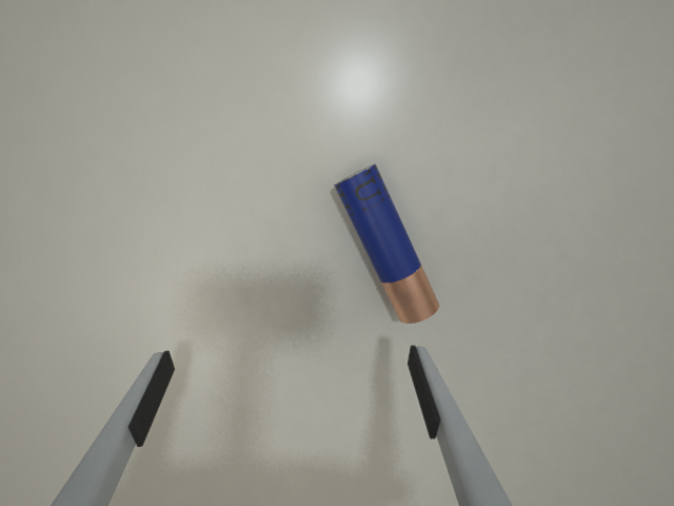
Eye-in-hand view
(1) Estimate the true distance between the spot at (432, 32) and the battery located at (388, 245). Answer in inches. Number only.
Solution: 3.4
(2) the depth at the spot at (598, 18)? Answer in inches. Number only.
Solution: 5.6
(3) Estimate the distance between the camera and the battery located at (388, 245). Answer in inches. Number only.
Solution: 5.4
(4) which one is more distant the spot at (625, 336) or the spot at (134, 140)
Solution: spot at (625, 336)
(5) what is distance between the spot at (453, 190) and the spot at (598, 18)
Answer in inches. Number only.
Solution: 3.3
